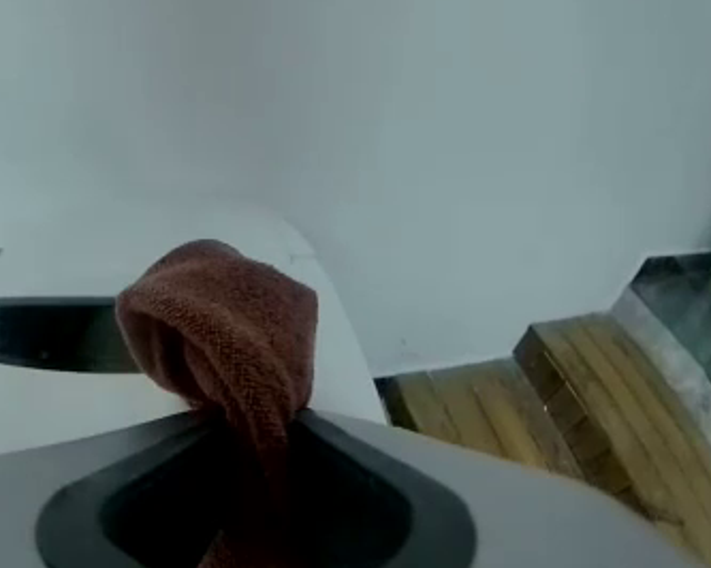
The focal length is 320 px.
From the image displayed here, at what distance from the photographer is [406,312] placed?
611mm

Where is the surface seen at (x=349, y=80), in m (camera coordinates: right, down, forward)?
(0.003, -0.226, 0.322)

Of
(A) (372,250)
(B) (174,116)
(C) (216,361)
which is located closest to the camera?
(C) (216,361)

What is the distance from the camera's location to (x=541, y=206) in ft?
1.766

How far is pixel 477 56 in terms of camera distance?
1.133 ft

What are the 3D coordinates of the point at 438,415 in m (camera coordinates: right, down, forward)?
(0.179, 0.272, 0.678)

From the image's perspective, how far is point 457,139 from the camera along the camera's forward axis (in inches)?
16.24

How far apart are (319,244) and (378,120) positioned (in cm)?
18.5

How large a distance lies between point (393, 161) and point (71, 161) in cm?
41.1

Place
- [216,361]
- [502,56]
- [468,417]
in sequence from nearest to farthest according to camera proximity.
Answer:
1. [216,361]
2. [502,56]
3. [468,417]

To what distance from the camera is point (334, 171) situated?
0.391 m

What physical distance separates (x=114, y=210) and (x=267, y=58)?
9.48 inches

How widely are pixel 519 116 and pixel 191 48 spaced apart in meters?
0.434

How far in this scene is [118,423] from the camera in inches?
6.12

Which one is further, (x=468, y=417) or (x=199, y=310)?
(x=468, y=417)

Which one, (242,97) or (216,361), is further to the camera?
(242,97)

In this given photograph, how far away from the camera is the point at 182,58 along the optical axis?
0.249 meters

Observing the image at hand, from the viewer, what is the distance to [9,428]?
12.3 centimetres

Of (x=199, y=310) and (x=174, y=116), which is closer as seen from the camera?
(x=199, y=310)

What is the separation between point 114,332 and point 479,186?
1.606 feet

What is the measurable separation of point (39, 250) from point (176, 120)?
0.661ft

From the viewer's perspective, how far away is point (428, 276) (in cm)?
56.4

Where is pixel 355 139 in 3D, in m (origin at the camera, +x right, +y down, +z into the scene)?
(0.006, -0.173, 0.372)
